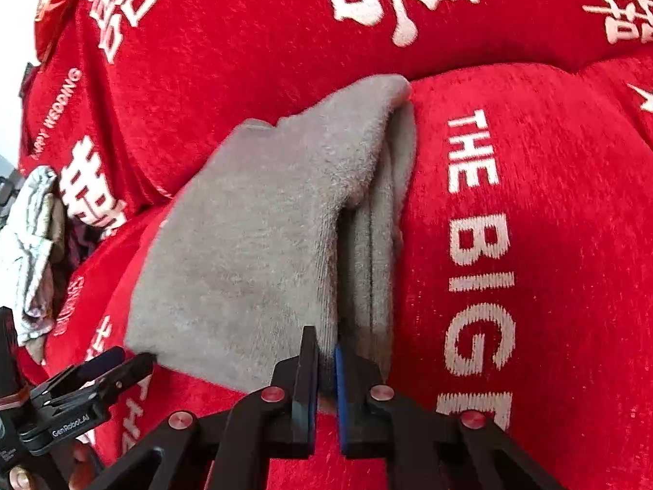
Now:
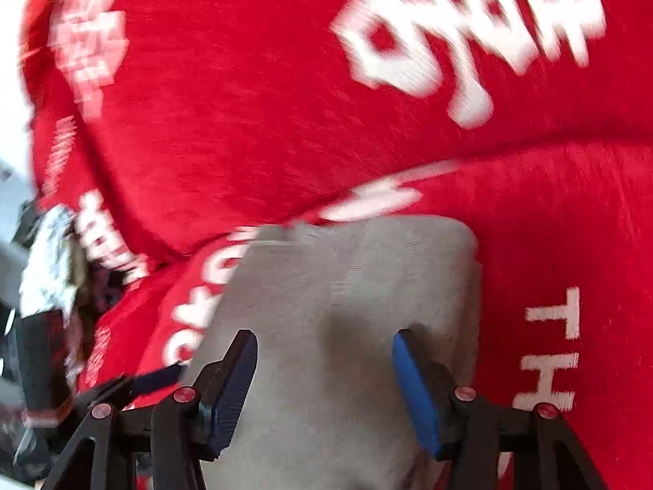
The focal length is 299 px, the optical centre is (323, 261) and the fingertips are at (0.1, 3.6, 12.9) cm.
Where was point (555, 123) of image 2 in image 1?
[461, 41]
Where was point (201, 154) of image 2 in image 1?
[209, 76]
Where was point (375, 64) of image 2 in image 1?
[343, 6]
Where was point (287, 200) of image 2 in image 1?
[273, 110]
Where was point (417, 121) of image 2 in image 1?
[369, 42]
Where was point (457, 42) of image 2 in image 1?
out of view
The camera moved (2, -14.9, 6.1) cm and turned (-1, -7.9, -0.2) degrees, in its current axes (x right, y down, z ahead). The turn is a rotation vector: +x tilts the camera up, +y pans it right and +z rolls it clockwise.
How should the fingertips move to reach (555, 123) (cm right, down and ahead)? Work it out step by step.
Same point in image 1: (461, 41)
Lens distortion: too large to triangulate
Estimated depth: about 15.0 cm
Right of the camera: about 16.9 cm
Down from the camera: about -10.0 cm
Offset = (right, down, depth) - fingertips = (16.9, -10.0, 15.0) - (0.1, 3.6, 12.9) = (16.8, -13.6, 2.1) cm
Would the fingertips close on that exact spot? no
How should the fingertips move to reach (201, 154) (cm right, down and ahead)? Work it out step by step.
Same point in image 1: (209, 76)
Lens distortion: too large to triangulate
Estimated depth: about 28.1 cm
Right of the camera: about -12.8 cm
Down from the camera: about -11.2 cm
Offset = (right, down, depth) - fingertips = (-12.8, -11.2, 28.1) - (0.1, 3.6, 12.9) = (-12.9, -14.8, 15.2) cm
Would the fingertips close on that exact spot? no
